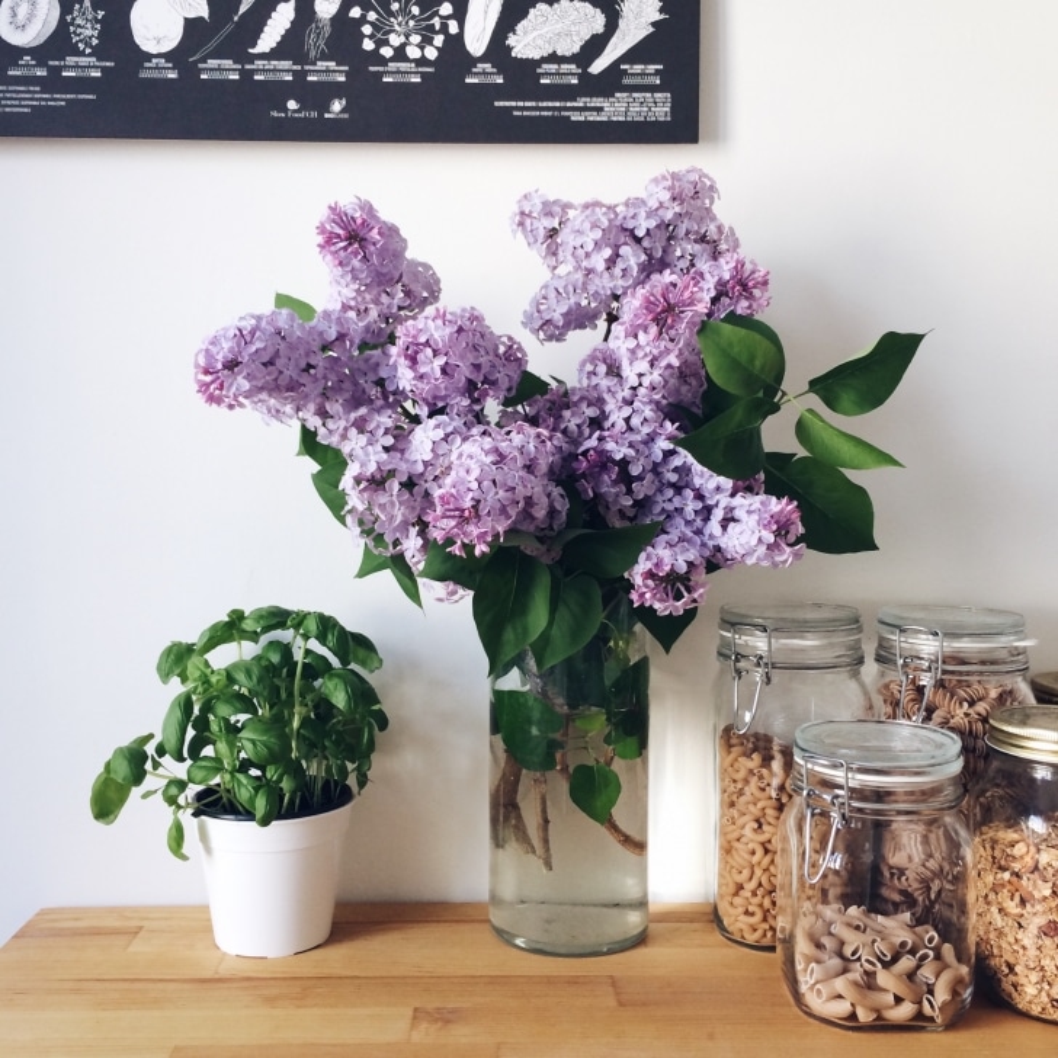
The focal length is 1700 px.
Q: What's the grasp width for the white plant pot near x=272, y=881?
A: 0.118 metres
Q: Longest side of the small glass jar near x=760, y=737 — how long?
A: 0.236 metres
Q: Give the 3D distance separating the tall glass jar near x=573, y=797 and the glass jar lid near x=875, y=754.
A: 0.200 metres
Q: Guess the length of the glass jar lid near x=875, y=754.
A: 0.104 metres
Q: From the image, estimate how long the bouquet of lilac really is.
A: 0.432 metres
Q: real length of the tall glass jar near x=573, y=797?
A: 0.241 metres
